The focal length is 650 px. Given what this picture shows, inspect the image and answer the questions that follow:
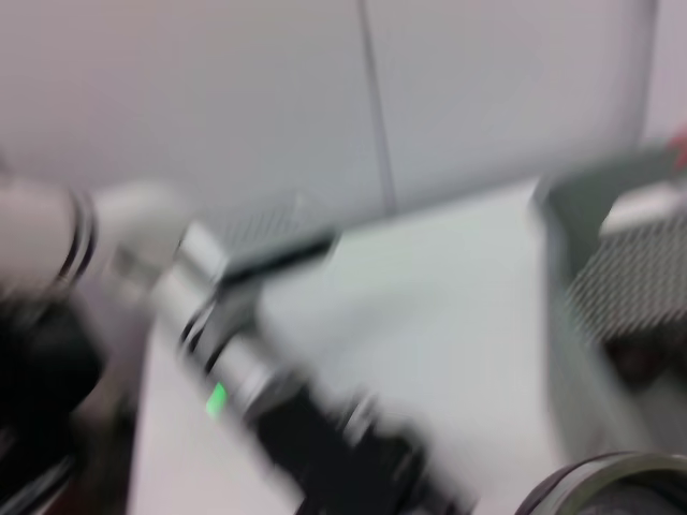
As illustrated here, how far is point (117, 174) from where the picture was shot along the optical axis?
69.3 cm

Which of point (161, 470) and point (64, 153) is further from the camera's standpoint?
point (64, 153)

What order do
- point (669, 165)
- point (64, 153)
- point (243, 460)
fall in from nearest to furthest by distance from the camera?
1. point (669, 165)
2. point (243, 460)
3. point (64, 153)

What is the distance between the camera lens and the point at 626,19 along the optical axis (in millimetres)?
711

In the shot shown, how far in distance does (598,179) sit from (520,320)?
0.181 m

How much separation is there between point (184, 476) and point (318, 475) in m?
0.214

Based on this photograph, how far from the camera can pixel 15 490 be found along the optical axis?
2.382 feet

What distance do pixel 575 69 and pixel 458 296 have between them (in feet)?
0.997

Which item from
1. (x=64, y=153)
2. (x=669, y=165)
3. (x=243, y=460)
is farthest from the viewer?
(x=64, y=153)

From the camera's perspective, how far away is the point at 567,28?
70.5cm

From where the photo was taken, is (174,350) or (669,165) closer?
(669,165)

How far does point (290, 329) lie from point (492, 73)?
14.04 inches

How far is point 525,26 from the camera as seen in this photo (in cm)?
69.4

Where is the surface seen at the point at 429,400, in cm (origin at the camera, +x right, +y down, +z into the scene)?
(6.9, 12.2, 56.4)

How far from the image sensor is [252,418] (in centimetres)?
41.7

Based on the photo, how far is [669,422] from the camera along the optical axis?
1.641 ft

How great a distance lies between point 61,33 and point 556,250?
48.0 cm

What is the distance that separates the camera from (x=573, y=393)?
1.522 feet

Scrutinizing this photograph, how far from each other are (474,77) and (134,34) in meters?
0.354

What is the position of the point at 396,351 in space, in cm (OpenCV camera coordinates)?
(4.4, 8.6, 61.3)

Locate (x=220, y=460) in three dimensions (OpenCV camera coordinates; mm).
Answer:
(-111, 172, 561)

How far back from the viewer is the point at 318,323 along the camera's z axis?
0.661 m
